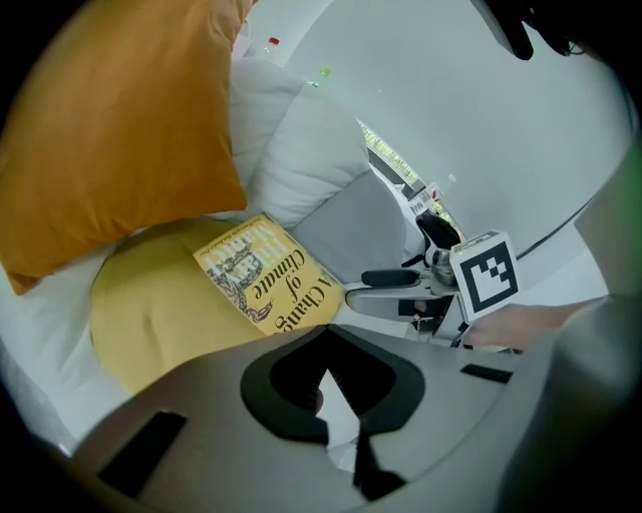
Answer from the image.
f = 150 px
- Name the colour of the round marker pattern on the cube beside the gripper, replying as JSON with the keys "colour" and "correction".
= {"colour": "black and white", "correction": "The marker pattern is square, not round."}
- Distance from camera: which is greater, the point at (463, 221) or the point at (189, 321)?
= point at (463, 221)
- Give the depth of the point at (436, 163) relative to the camera. Report lengths in millimeters. Leave out the unit.
= 492
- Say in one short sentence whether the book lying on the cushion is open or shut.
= The book is shut, with a cover facing up.
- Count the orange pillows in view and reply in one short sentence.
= There is one orange pillow.
- How far off is the point at (427, 153) from whoever took this picture in millimeters? Leave out the unit.
= 478
- distance from camera to the spot at pixel (266, 277) in millimeters? Leave out the unit.
= 237
